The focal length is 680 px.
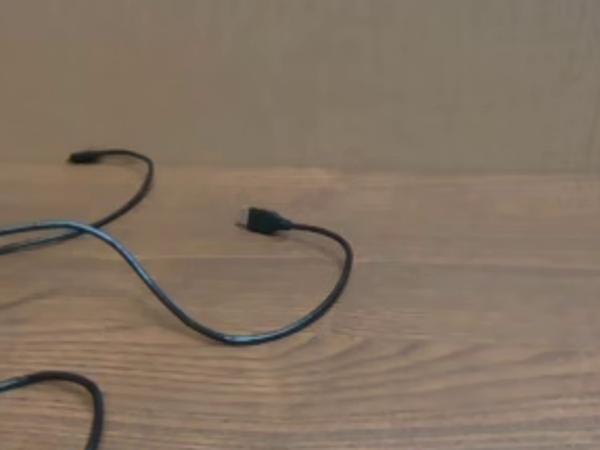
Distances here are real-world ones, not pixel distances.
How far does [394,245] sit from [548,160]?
19.7 cm

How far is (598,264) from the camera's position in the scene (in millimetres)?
465

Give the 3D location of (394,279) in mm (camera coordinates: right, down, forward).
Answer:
(63, 37, 457)

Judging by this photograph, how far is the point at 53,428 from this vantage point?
34.3cm

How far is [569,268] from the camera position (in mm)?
463

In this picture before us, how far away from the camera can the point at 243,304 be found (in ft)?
1.43

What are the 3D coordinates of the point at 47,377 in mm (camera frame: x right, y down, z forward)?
(-142, 86, 376)

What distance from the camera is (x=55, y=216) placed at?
56.1 cm

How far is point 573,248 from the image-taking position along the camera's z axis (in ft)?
1.60

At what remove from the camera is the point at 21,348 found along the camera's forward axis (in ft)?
1.32

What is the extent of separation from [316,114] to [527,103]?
7.16 inches

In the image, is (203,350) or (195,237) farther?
(195,237)

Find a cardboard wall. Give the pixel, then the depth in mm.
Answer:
(312,21), 579 mm

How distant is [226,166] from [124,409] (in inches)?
12.99

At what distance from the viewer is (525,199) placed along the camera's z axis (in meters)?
0.56

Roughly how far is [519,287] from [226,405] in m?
0.21

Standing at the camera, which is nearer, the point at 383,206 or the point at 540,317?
the point at 540,317

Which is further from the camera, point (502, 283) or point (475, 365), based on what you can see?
point (502, 283)
